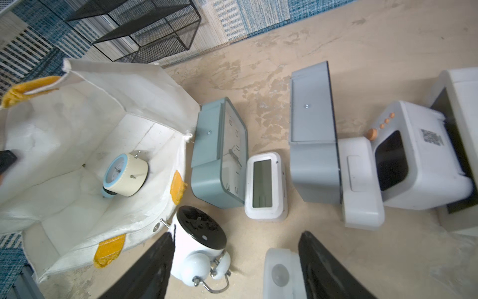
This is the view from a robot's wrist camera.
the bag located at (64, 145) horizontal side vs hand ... left
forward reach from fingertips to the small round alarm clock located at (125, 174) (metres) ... 0.231
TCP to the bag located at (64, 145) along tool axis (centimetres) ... 19.6
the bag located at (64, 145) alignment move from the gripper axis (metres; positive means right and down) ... (-0.299, 0.039)
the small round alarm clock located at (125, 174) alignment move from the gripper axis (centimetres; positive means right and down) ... (-23.8, 11.9)
